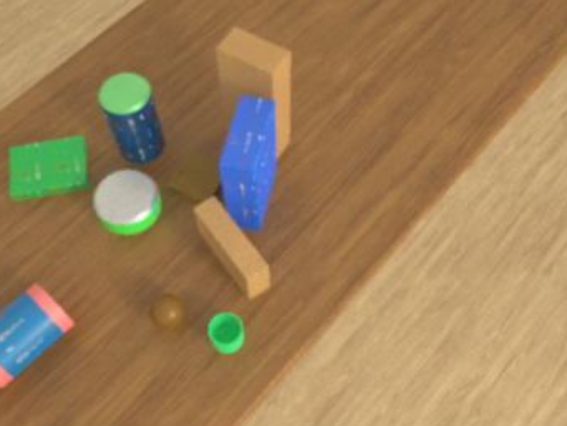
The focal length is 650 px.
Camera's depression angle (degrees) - 61°
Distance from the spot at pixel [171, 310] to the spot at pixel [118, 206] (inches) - 7 inches
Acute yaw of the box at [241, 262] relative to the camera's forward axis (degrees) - 36°
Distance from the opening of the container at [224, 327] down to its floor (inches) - 1 inch
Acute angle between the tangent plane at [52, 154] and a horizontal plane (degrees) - 0°
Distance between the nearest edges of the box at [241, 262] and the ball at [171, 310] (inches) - 3 inches
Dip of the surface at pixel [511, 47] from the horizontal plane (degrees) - 0°
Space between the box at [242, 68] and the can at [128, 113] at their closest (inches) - 4 inches
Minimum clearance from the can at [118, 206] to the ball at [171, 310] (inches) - 4 inches
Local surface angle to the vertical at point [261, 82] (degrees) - 0°
